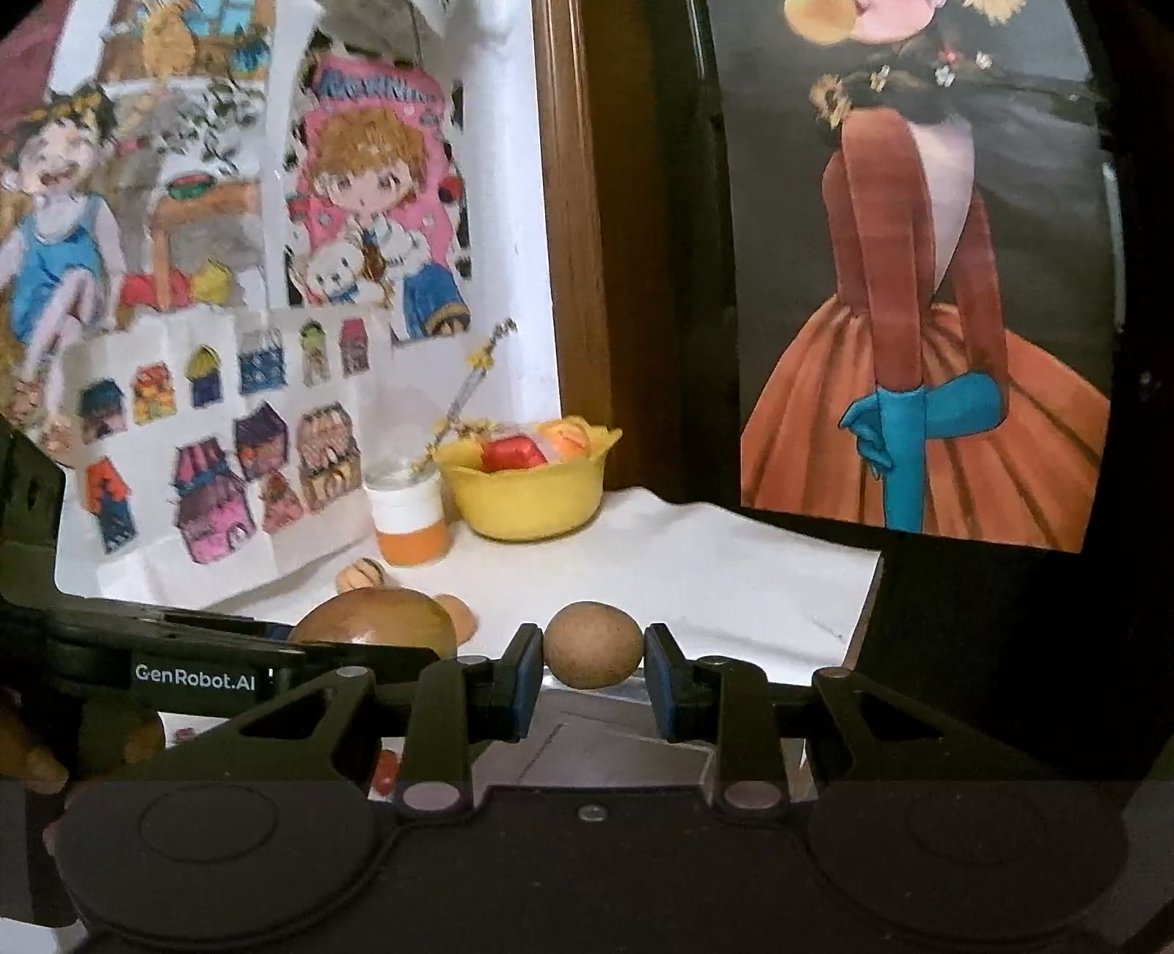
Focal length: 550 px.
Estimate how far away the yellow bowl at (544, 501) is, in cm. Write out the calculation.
Actual span ≈ 16.6 cm
Edges: (455, 499), (603, 469)
Apparent span = sqrt((603 - 455)^2 + (499 - 469)^2) = 151 px
Depth = focal length * actual span / apparent span = 550 * 16.6 / 151 = 60.5 cm
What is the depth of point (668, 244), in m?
0.769
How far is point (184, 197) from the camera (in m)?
0.331
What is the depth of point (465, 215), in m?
0.619
